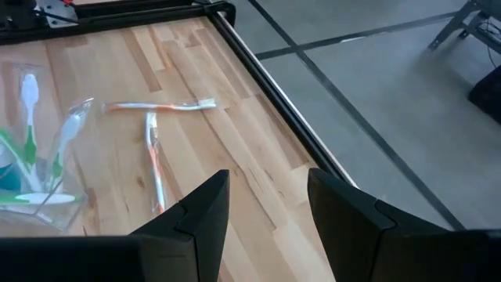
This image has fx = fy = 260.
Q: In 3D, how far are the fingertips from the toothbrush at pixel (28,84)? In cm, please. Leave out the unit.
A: 28.3
